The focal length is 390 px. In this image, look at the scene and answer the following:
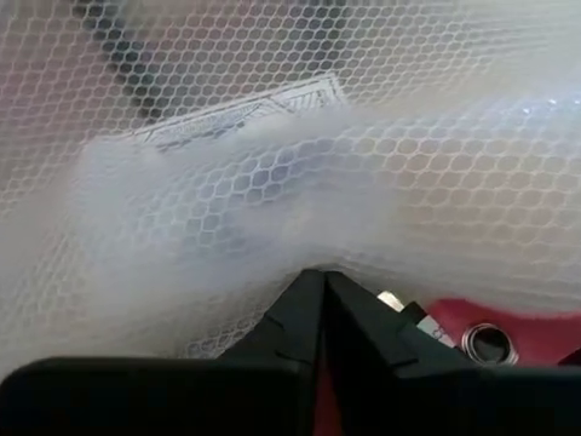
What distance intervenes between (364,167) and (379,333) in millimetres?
59

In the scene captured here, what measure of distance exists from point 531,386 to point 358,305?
46 mm

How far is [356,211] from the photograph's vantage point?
0.115 metres

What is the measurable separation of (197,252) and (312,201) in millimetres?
37

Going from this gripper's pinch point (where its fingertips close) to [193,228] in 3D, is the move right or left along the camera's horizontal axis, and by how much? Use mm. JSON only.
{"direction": "left", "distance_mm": 38}

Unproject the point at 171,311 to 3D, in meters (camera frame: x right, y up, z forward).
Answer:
(-0.036, -0.028, 0.116)

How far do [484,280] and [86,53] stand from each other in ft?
0.468

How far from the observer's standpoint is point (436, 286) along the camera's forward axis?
109 millimetres

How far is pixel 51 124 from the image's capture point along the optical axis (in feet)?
0.445

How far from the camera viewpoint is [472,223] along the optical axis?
10.8 cm

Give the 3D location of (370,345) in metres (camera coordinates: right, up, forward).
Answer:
(0.013, -0.021, 0.065)

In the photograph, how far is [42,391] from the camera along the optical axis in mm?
34

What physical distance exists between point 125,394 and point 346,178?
9.2 centimetres

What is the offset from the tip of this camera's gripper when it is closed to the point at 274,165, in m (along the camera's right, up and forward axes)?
(-0.014, 0.036, 0.008)

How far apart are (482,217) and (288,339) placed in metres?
0.071

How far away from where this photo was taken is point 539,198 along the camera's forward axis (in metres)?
0.107

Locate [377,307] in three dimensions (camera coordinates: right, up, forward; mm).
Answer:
(17, -18, 79)

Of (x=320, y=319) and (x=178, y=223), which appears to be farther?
(x=178, y=223)

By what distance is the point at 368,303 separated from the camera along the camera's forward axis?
0.081 meters

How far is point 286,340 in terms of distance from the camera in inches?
2.54

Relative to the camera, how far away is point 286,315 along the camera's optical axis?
74 mm

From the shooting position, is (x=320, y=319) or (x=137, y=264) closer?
(x=320, y=319)

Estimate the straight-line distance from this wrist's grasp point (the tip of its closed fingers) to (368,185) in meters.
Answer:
0.033

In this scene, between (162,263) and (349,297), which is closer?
(349,297)
